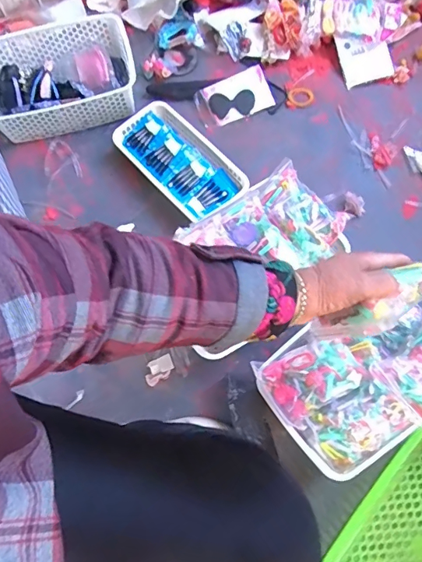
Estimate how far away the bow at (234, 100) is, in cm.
91.3
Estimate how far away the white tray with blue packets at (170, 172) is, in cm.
85.4
